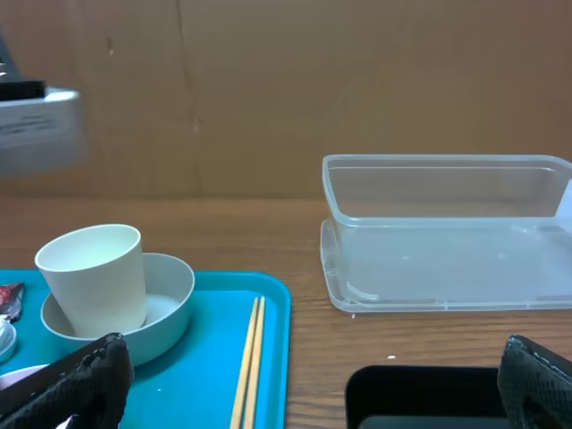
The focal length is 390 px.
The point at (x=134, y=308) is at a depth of 33.6 cm.
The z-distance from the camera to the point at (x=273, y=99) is 57.2 cm.
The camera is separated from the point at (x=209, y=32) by 53.6 cm.
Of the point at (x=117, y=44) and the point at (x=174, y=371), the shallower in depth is the point at (x=174, y=371).
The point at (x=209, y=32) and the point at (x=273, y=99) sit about 12.4 cm from each other.
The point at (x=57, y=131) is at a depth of 14.7 cm.
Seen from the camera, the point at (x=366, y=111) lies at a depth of 57.5 cm.
